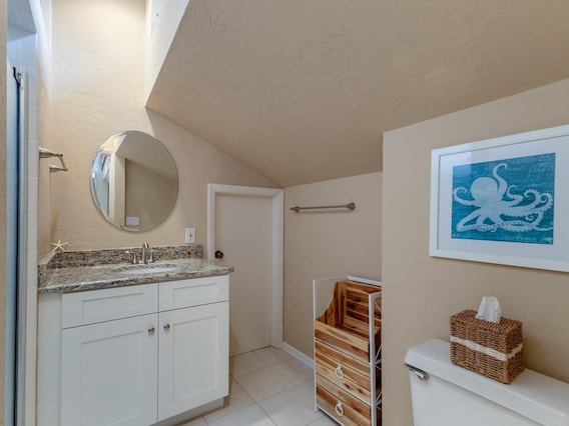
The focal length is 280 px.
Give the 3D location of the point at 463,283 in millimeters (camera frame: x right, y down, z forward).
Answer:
(739, 294, 1181)

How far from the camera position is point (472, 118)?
1.16 metres

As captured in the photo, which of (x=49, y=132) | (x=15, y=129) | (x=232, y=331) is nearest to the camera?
(x=15, y=129)

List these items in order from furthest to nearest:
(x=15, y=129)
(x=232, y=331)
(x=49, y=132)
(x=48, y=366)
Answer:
(x=232, y=331) → (x=49, y=132) → (x=48, y=366) → (x=15, y=129)

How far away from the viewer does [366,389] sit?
4.98ft

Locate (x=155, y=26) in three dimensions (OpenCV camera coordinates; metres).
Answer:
(-0.85, -1.23, 1.78)

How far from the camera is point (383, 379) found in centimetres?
149

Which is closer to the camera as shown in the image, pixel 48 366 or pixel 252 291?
pixel 48 366

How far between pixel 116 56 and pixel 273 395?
2735 millimetres

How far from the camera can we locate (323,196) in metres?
2.31

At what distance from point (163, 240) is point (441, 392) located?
193cm

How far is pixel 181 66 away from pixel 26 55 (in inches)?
27.3

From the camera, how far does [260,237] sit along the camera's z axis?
107 inches

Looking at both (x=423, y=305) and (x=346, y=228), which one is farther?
(x=346, y=228)

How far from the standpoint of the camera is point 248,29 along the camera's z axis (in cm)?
115

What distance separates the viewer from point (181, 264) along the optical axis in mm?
1989

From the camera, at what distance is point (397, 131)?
143cm

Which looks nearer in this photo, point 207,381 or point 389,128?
point 389,128

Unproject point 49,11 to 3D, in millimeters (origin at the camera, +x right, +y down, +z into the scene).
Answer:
(-1495, -1282, 1687)

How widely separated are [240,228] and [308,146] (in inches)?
43.5

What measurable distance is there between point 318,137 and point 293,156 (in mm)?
377

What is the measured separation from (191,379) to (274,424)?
0.59 metres

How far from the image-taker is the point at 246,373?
7.48ft
